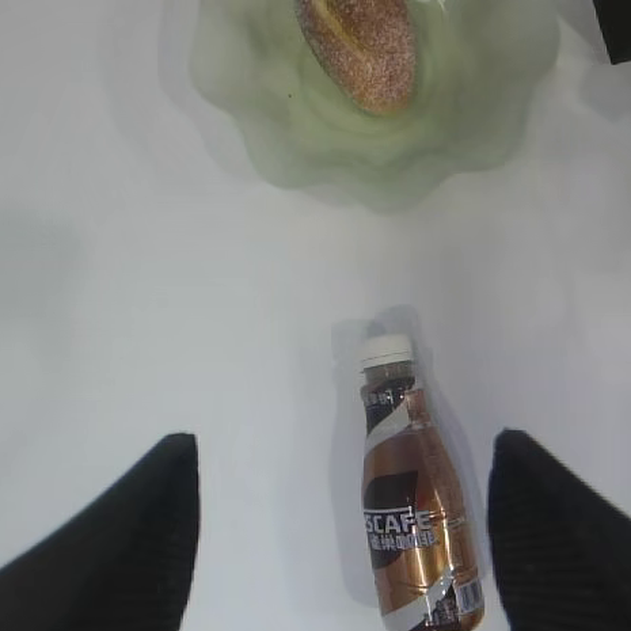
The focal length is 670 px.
For the gripper to line up with the coffee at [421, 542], what vertical move in the tool frame is needed? (Unit: inches)
=> 6.8in down.
How far ahead of the fingertips, in the direction they point, is the coffee? (Unit: inches)
=> ~7.3in.
Give the lateral move that would center the gripper on the coffee. (Unit: inches)
=> 1.7in right.
